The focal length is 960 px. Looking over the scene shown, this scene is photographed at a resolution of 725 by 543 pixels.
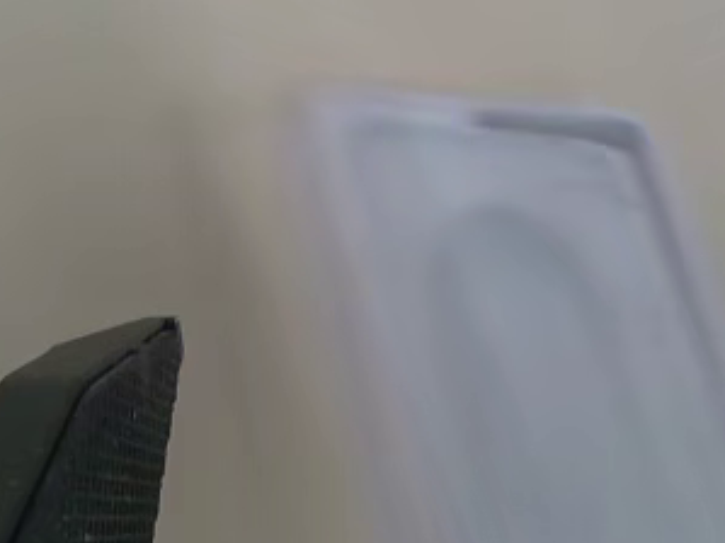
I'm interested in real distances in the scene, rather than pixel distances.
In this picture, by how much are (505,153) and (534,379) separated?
0.186ft

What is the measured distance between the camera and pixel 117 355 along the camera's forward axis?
0.283 feet

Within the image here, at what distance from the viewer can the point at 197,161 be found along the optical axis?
0.616ft

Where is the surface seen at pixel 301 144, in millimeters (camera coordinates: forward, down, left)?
(201, -27, 13)

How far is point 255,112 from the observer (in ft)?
0.653

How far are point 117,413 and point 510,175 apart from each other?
161 millimetres

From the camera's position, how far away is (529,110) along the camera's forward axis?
0.238m

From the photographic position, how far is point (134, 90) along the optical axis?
18.7 cm

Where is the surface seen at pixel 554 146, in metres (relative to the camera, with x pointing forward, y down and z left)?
(0.241, -0.032, -0.048)

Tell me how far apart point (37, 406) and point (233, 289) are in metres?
0.106

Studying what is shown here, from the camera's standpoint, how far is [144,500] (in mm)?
91

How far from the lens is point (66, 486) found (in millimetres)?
69

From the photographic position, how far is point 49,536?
0.215ft

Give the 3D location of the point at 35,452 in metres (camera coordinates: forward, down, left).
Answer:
(0.068, 0.013, 0.023)

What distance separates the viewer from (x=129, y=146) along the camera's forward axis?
182mm
